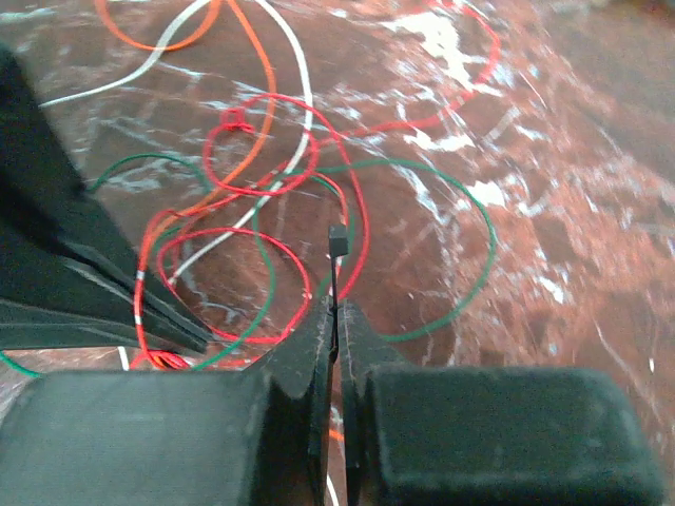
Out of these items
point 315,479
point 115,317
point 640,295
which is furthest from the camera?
point 640,295

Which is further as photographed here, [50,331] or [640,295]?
[640,295]

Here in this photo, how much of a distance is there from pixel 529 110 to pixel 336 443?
0.806ft

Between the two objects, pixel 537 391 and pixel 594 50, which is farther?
pixel 594 50

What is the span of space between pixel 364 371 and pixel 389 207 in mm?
166

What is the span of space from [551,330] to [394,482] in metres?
0.218

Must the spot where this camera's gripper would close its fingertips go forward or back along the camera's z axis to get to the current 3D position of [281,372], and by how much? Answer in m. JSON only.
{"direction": "back", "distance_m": 0.069}

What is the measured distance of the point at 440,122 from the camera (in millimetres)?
260

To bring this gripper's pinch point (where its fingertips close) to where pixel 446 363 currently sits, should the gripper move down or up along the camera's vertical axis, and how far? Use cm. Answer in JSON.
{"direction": "down", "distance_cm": 3.6}

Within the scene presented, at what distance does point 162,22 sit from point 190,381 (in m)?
0.311

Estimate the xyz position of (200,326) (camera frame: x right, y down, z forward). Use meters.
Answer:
(-0.054, 0.027, 0.161)

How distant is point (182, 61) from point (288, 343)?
237 millimetres

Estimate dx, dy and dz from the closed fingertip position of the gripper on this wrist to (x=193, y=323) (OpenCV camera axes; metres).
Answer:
(-0.050, 0.007, 0.008)

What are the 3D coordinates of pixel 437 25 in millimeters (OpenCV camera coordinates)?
(68, -162, 289)

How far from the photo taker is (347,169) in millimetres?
244

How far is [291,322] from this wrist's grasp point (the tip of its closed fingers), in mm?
66

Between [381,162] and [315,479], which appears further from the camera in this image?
[381,162]

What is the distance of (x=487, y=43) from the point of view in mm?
286

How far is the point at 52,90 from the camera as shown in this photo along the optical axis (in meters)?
0.250

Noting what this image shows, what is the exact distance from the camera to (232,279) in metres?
0.216

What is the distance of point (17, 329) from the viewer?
0.462 feet

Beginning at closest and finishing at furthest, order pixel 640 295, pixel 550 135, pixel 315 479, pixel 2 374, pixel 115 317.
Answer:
pixel 315 479
pixel 115 317
pixel 2 374
pixel 640 295
pixel 550 135

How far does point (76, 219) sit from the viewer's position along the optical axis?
11.7 centimetres

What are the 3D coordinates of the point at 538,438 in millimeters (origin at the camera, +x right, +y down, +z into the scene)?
(15, 13, 30)

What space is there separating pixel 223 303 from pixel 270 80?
0.146m

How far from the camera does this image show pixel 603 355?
0.704 feet

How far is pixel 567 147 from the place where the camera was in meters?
0.260
